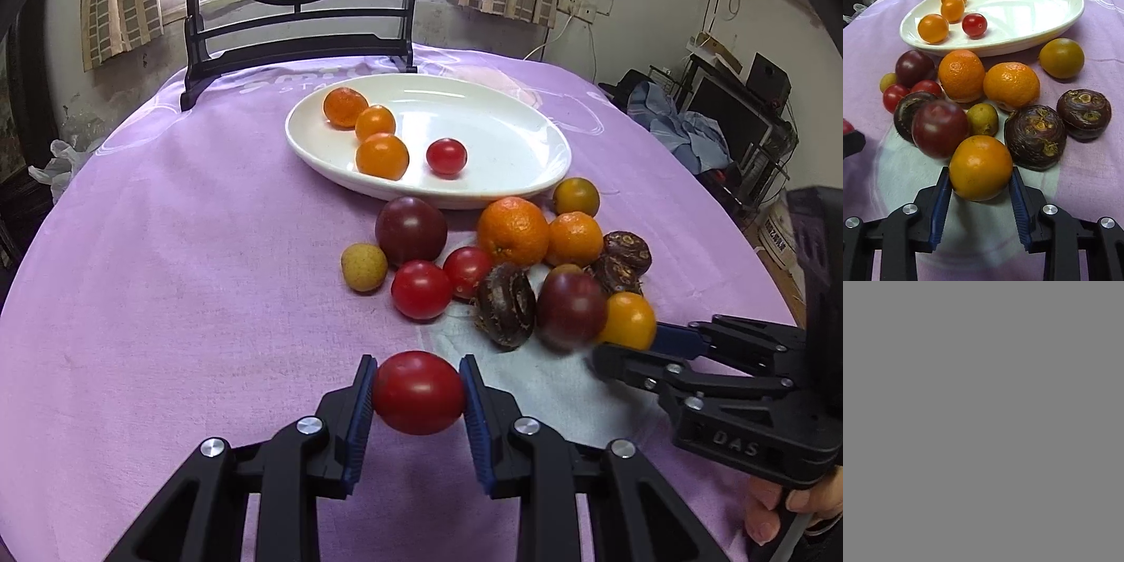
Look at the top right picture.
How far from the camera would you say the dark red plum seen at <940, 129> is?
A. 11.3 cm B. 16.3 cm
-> A.
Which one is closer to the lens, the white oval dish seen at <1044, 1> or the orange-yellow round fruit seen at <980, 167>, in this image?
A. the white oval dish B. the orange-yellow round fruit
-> B.
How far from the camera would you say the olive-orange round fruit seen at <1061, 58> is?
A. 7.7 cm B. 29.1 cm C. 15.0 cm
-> C.
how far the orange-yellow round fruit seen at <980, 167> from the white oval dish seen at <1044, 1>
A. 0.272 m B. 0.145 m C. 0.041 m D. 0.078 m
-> A.
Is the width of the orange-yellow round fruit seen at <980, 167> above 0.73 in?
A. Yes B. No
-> A.
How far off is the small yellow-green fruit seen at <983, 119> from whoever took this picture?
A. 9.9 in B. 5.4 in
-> B.
